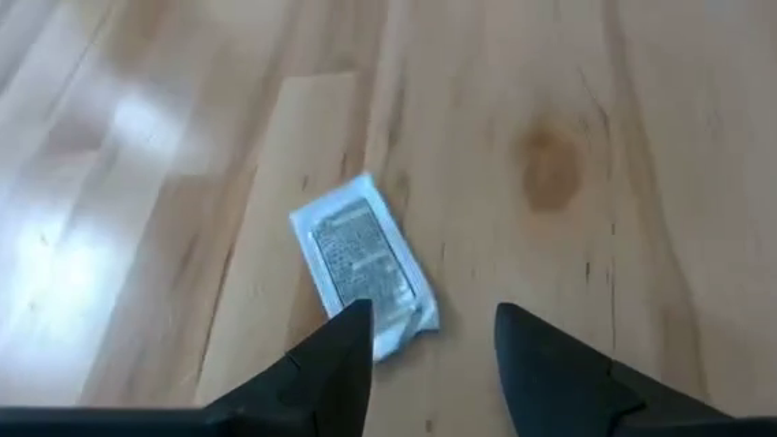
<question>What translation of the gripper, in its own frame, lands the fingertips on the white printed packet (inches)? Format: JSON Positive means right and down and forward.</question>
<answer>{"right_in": -0.9, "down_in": -0.1, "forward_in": 1.3}</answer>
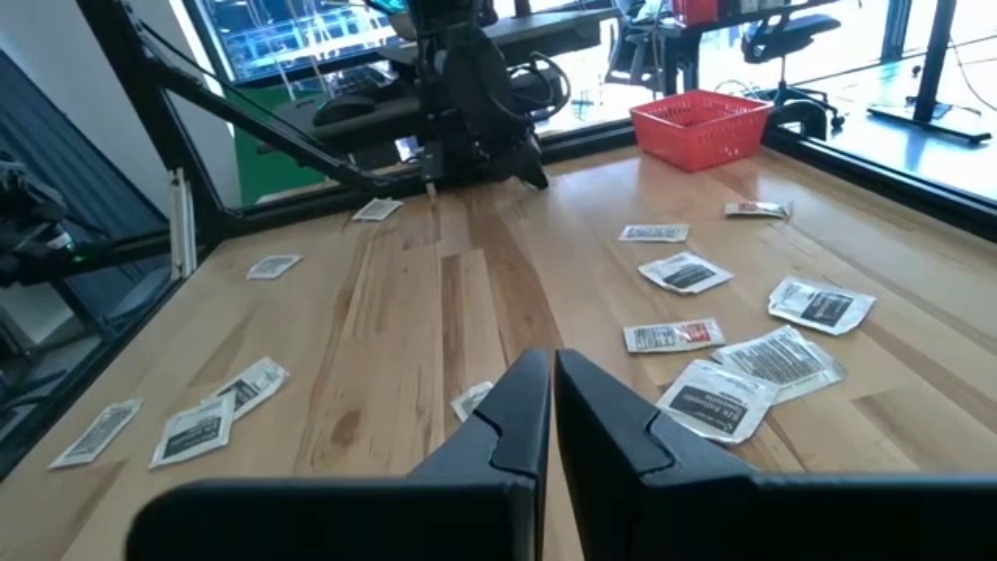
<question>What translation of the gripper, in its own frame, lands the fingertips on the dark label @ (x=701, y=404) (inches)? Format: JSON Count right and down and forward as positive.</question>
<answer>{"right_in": 3.8, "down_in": 4.3, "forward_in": 5.7}</answer>
